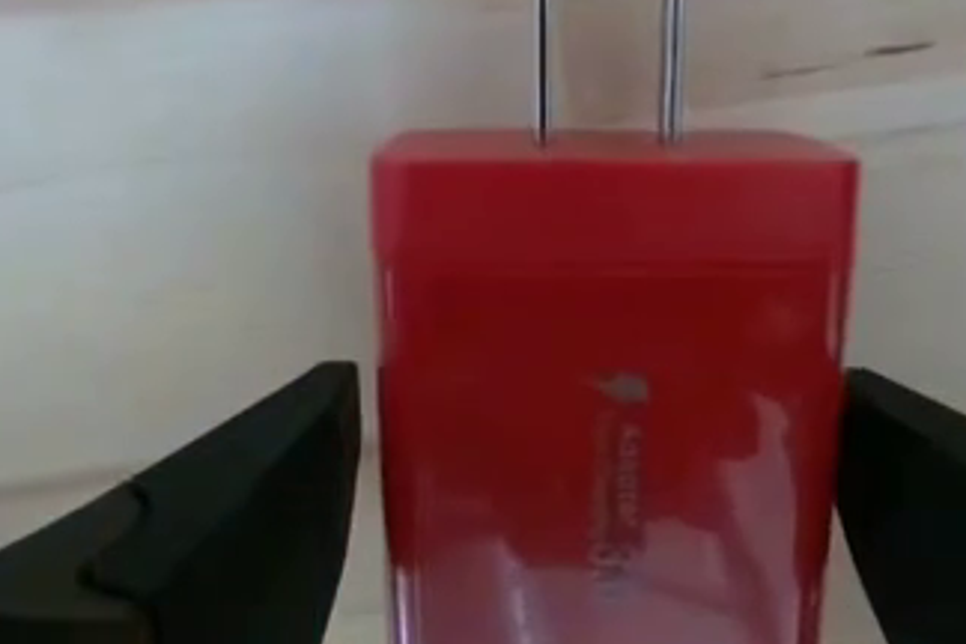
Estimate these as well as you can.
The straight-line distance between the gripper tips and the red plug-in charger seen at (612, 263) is 2.6 cm.
